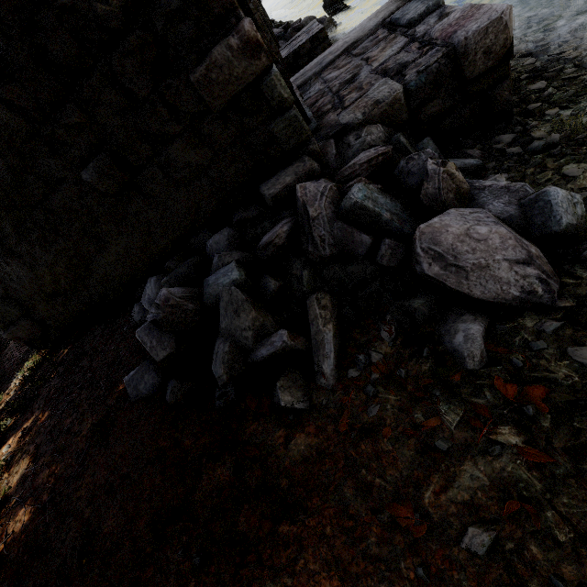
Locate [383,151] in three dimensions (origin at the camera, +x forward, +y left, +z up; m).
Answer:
(3.13, -0.96, 1.51)

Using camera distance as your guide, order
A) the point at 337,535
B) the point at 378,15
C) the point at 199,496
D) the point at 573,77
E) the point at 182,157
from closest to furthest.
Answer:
the point at 337,535 < the point at 199,496 < the point at 182,157 < the point at 573,77 < the point at 378,15

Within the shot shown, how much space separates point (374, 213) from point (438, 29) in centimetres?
289

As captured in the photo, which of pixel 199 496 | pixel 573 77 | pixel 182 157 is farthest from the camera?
pixel 573 77

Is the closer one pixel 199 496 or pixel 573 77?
pixel 199 496

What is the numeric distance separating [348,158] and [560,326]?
2660 mm

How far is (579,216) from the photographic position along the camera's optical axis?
2236 millimetres

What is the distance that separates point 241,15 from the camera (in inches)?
101

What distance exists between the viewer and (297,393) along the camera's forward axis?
209cm

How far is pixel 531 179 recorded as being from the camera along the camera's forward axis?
9.42 ft

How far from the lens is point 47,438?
327cm

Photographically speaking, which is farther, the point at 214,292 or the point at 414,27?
the point at 414,27

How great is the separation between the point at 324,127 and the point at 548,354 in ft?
11.6

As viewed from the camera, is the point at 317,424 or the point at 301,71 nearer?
the point at 317,424

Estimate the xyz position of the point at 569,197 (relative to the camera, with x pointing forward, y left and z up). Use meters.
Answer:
(2.26, -2.12, 0.74)

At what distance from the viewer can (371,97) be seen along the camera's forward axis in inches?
142

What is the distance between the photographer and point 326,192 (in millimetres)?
2795

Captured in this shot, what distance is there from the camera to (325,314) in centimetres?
230

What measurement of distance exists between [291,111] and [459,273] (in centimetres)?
234

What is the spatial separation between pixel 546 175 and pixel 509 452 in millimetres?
2712

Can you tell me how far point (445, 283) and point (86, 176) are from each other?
3743 millimetres

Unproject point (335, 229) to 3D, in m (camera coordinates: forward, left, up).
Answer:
(2.67, -0.38, 0.58)

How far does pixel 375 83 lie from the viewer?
3801 mm
